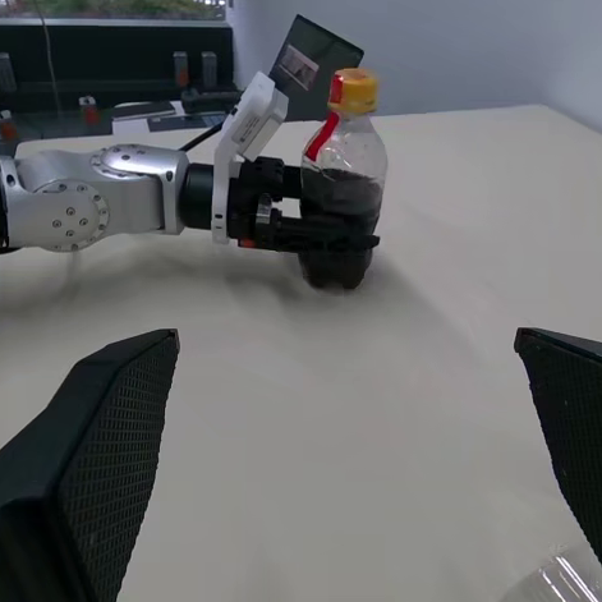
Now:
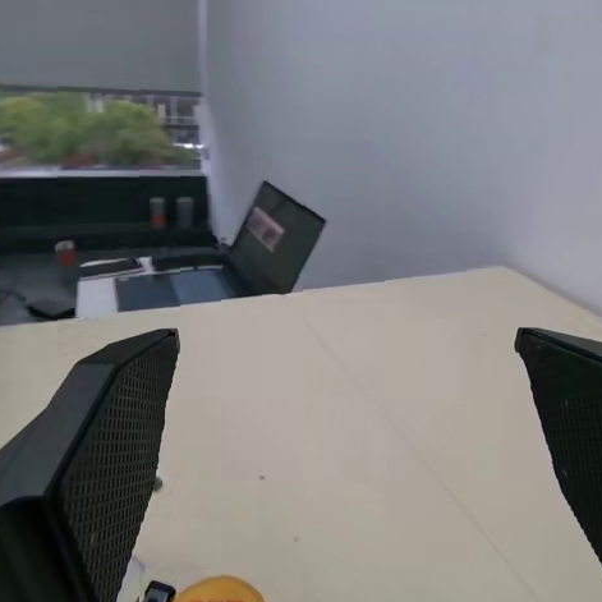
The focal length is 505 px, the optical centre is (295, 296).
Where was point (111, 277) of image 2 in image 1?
[143, 118]
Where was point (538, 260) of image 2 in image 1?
[580, 95]
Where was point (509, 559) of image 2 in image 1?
[524, 314]
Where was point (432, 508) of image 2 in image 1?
[459, 279]
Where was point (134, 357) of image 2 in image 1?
on the gripper
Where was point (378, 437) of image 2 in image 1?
[412, 230]
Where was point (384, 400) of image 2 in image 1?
[418, 204]
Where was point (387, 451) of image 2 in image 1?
[420, 240]
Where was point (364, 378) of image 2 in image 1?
[400, 188]
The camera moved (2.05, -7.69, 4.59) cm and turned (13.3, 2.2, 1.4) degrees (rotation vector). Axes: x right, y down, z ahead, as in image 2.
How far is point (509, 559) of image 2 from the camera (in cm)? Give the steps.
Same point in image 1: (524, 314)
Lens distortion: small
With the camera's turn undone = (524, 314) rotated by (-13.3, -2.2, -1.4) degrees = (510, 428)
Parallax in y = 428 - 559 = -131 px
Pixels from centre = 428 - 296 = 132 px
Depth = (focal length * move down - pixels from centre * move ahead) / parallax = (505 * (-7.69) - 132 * 4.59) / (-131) = (-3883.45 - 605.88) / (-131) = -4489.33 / (-131) = 34.3 cm
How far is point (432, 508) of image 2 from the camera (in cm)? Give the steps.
Same point in image 1: (459, 279)
Lens distortion: small
With the camera's turn undone = (459, 279) rotated by (-13.3, -2.2, -1.4) degrees = (442, 393)
Parallax in y = 393 - 508 = -115 px
Pixels from centre = 393 - 296 = 97 px
Depth = (focal length * move down - pixels from centre * move ahead) / parallax = (505 * (-7.69) - 97 * 4.59) / (-115) = (-3883.45 - 445.23) / (-115) = -4328.68 / (-115) = 37.6 cm
